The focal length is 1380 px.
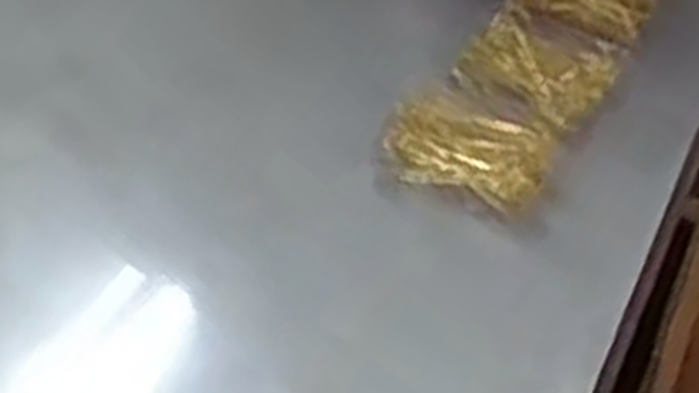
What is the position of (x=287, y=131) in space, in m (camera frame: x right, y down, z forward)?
(-0.026, -0.027, 0.587)

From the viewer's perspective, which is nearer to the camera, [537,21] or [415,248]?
[415,248]

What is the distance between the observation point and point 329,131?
1.923 feet

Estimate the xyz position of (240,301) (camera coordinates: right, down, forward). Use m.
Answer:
(-0.040, 0.038, 0.511)

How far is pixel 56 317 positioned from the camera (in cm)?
51.1

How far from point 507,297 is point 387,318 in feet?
0.162

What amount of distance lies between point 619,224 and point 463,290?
0.082 meters

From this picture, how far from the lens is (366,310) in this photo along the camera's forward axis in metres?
0.517

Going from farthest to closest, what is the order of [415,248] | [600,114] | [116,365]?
[600,114], [415,248], [116,365]

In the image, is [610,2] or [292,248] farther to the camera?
[610,2]

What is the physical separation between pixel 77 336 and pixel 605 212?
0.217 metres

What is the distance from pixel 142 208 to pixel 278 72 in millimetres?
98

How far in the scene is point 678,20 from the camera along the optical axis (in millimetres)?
669

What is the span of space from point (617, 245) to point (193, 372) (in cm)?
18.3

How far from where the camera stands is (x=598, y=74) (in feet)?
2.078

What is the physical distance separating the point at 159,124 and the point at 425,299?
0.149 meters

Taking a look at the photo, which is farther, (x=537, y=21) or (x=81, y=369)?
(x=537, y=21)

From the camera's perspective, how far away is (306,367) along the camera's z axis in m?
0.495

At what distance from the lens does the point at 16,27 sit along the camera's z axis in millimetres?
667

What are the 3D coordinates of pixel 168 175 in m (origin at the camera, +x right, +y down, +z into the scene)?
(-0.074, -0.009, 0.573)

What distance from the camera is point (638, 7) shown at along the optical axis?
672 millimetres

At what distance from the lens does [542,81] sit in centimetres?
62.3

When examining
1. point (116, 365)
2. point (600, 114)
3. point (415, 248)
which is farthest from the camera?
point (600, 114)
